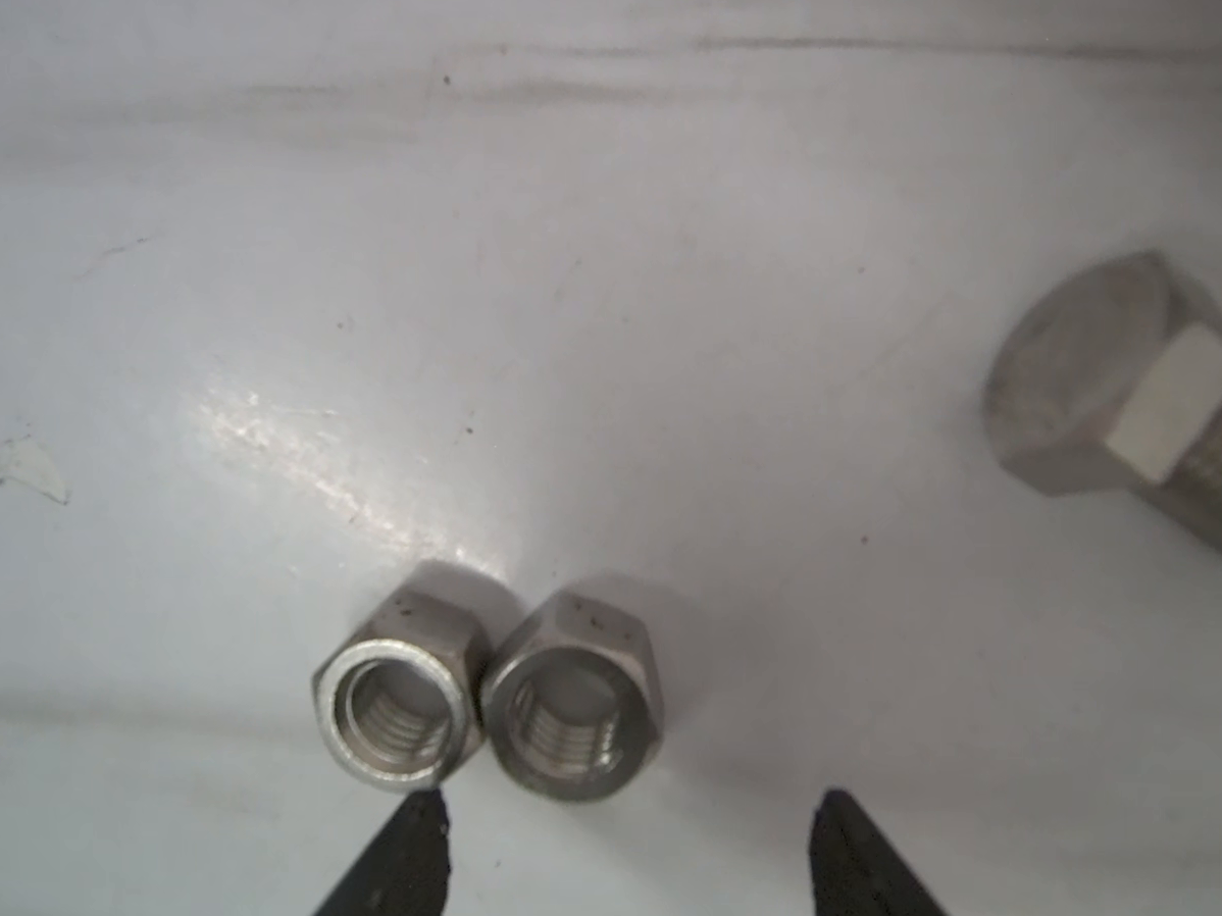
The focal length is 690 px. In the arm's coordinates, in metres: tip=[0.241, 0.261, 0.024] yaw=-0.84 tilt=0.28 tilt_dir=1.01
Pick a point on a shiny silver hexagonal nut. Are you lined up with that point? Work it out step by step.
Shiny silver hexagonal nut: at (569, 695)
Spot straight below the gripper: (640, 776)
Error right in the image ≈ -0.010 m
Error up in the image ≈ 0.016 m
Image right, in the arm's axes = (cos(yaw), sin(yaw)) = (cos(-0.84), sin(-0.84)) = (0.667, -0.745)
Image up, in the arm's axes = (-sin(yaw), cos(yaw)) = (0.745, 0.667)
Move = error right × image right + error up × image up = -0.010 × (0.667, -0.745) + 0.016 × (0.745, 0.667) = (0.005, 0.018) m
New position = tip + move = (0.241, 0.261) + (0.005, 0.018) = (0.246, 0.279) m
Distance to move = √(0.005² + 0.018²) = 0.019 m
Lined up (within 0.02 m)? 0.019 < 0.02, so yes
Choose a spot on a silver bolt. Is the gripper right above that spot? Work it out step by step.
Silver bolt: at (1120, 402)
Spot straight below the gripper: (640, 776)
Error right in the image ≈ 0.051 m
Error up in the image ≈ 0.059 m
Image right, in the arm's axes = (cos(yaw), sin(yaw)) = (cos(-0.84), sin(-0.84)) = (0.667, -0.745)
Image up, in the arm's axes = (-sin(yaw), cos(yaw)) = (0.745, 0.667)
Move = error right × image right + error up × image up = 0.051 × (0.667, -0.745) + 0.059 × (0.745, 0.667) = (0.078, 0.001) m
New position = tip + move = (0.241, 0.261) + (0.078, 0.001) = (0.319, 0.262) m
Distance to move = √(0.078² + 0.001²) = 0.078 m
Lined up (within 0.02 m)? 0.078 ≥ 0.02, so no
